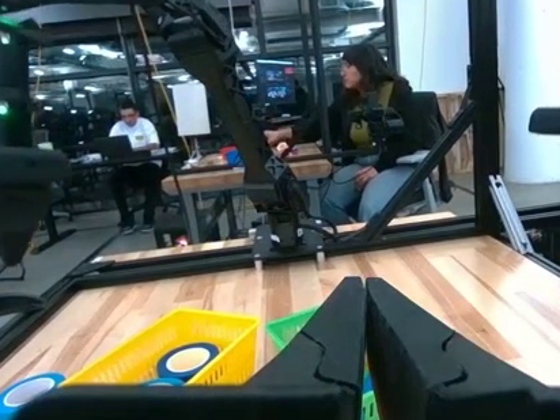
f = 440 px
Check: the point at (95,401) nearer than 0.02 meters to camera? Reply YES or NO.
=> NO
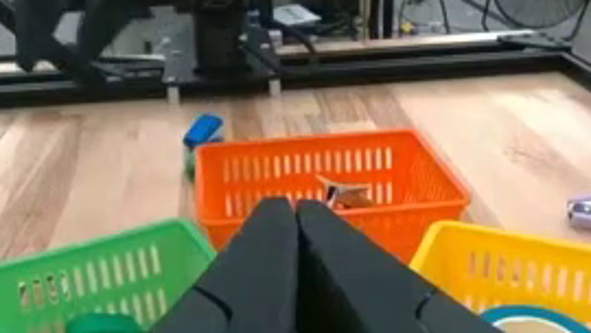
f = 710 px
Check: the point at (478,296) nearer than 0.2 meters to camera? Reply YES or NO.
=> NO
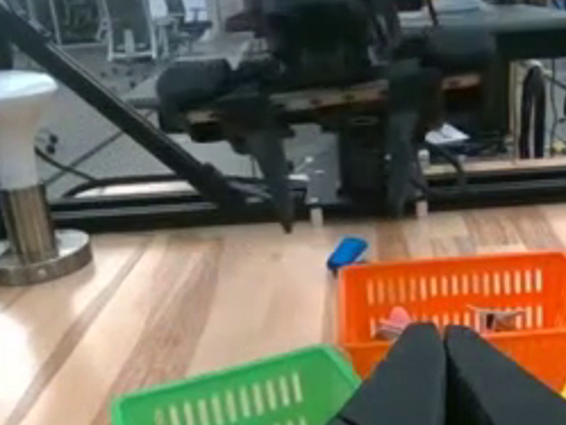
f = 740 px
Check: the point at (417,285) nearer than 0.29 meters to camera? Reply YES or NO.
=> NO
